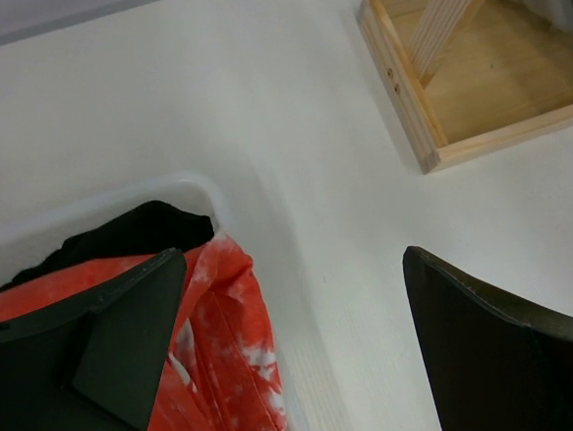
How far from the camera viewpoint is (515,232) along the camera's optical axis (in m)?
0.46

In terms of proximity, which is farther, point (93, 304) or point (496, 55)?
point (496, 55)

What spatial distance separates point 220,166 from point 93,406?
39.5 centimetres

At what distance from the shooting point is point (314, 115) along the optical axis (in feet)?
1.59

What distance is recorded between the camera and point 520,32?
0.52m

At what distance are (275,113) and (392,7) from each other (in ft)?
0.68

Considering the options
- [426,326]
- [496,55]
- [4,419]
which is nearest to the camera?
[4,419]

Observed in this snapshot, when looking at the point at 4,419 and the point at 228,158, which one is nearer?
the point at 4,419

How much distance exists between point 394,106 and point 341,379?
13.19 inches

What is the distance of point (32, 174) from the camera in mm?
456

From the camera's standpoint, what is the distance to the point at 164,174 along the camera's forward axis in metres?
0.46

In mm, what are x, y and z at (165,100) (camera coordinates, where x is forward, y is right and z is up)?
(482, -153, 145)

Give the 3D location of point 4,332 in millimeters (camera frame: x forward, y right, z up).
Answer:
(71, -52, -22)

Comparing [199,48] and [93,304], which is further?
[199,48]

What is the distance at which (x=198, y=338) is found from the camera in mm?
318

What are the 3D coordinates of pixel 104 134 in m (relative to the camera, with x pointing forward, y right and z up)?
(0.470, -0.224, 0.100)

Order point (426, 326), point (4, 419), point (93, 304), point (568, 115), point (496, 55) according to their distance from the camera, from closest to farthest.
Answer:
point (4, 419) < point (93, 304) < point (426, 326) < point (568, 115) < point (496, 55)

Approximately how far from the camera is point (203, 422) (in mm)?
264

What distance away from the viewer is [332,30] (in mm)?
513

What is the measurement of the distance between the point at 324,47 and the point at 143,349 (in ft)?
1.59

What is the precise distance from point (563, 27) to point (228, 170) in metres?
0.44

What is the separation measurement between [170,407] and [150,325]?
0.541 feet

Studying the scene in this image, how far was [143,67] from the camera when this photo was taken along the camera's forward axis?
1.612ft
